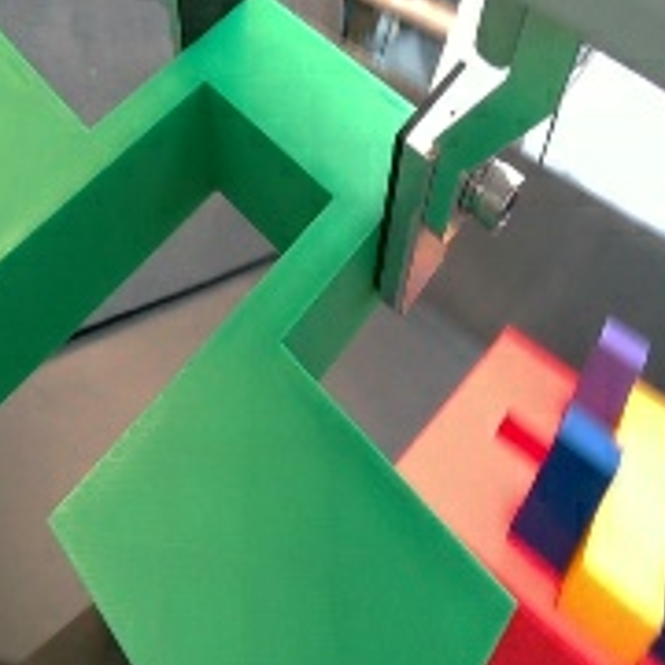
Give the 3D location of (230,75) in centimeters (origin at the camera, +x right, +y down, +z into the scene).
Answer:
(-2.3, -4.5, 13.0)

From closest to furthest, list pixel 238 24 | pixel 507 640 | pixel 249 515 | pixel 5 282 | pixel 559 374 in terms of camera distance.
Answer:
pixel 249 515
pixel 5 282
pixel 238 24
pixel 507 640
pixel 559 374

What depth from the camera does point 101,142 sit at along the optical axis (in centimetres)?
12.0

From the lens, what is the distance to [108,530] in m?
0.09

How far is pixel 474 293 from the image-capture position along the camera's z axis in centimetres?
60.4

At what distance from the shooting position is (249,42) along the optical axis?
5.31 inches

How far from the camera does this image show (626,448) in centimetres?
38.6

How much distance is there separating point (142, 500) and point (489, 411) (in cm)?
35.6

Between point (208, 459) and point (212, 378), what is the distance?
11 millimetres

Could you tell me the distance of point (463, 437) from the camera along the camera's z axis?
38.5 cm

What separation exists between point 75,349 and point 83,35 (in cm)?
19.7

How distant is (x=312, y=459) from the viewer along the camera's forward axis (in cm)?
9.4

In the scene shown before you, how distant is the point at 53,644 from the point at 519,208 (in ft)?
1.61

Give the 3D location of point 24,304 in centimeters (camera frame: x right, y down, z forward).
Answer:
(-6.6, -0.4, 11.7)

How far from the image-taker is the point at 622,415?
16.60 inches

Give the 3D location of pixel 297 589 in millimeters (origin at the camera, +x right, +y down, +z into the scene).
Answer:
(-5, 28, 86)

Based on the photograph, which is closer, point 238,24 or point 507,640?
point 238,24

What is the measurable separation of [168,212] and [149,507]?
0.225 ft

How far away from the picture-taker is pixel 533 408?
441 mm

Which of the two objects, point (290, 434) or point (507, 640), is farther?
point (507, 640)

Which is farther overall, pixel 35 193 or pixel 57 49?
pixel 57 49

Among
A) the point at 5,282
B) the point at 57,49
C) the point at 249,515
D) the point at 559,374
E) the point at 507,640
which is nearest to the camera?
the point at 249,515

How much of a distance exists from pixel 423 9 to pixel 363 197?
2.33m
